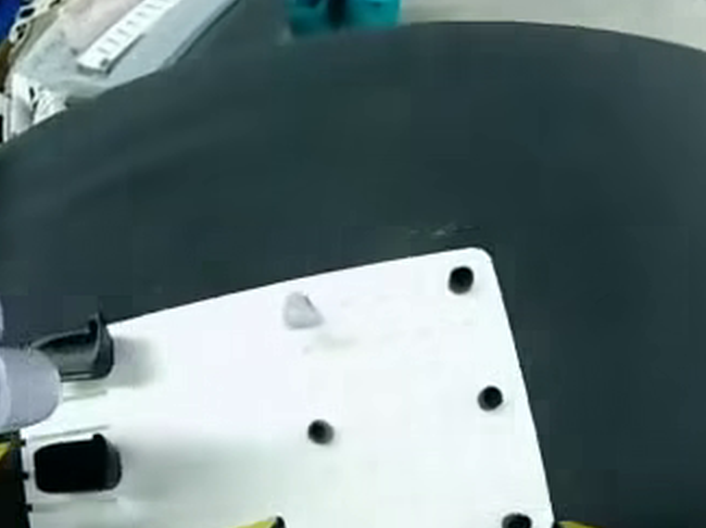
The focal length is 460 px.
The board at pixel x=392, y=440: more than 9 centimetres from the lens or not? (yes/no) yes
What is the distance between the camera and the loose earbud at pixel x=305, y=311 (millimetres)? 216 millimetres
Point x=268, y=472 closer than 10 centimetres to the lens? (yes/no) no
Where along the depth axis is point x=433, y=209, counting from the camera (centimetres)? 25.9 centimetres
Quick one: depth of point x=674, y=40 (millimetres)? 1436 millimetres
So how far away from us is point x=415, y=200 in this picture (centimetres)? 26.3 centimetres
